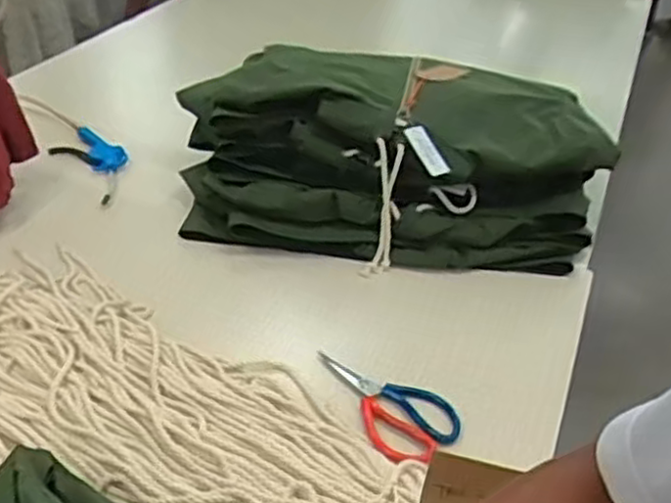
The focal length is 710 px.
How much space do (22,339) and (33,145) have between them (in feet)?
1.38

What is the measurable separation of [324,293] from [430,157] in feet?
0.81

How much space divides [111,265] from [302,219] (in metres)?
0.27

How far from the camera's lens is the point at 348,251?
3.357 feet

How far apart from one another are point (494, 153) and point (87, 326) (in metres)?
0.59

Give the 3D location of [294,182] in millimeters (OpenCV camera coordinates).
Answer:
(-60, -101, 1042)

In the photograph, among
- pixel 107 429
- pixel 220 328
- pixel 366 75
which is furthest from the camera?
pixel 366 75

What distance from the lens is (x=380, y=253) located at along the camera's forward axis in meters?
1.02

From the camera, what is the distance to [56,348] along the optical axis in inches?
32.33

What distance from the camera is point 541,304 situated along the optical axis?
1.00 m

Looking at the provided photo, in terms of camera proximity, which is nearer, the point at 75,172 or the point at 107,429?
the point at 107,429

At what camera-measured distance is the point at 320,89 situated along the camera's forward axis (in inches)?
40.36

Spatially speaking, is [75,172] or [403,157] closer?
[403,157]

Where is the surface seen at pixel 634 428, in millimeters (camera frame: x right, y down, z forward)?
(155, 91, 368)

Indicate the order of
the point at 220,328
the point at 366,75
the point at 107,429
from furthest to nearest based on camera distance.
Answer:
the point at 366,75 > the point at 220,328 > the point at 107,429

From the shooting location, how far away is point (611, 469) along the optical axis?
369 millimetres

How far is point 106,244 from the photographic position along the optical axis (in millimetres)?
1018

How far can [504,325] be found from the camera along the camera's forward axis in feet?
3.20

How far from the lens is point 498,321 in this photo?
0.98m

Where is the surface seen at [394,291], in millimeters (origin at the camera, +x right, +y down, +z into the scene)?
(84, 56, 1002)

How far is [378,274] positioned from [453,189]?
6.66 inches

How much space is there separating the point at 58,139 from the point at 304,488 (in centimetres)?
81.9

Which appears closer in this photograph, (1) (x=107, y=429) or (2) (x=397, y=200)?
(1) (x=107, y=429)
